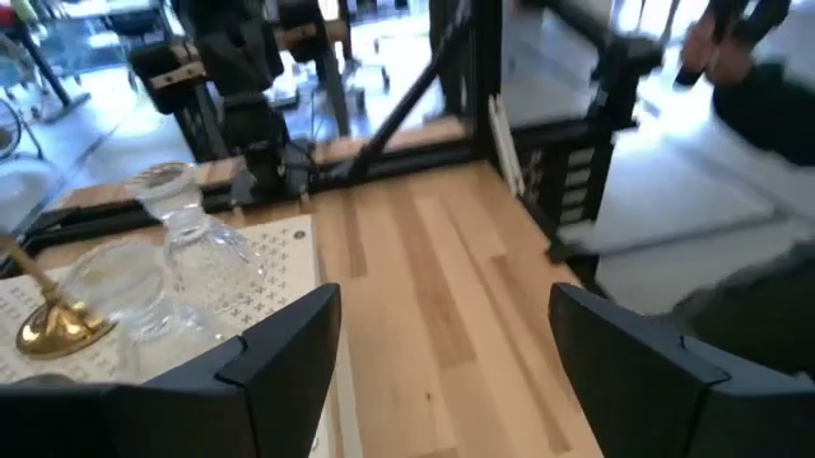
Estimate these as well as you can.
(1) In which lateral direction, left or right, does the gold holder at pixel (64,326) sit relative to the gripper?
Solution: left
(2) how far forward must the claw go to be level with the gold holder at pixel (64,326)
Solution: ~14.0 centimeters
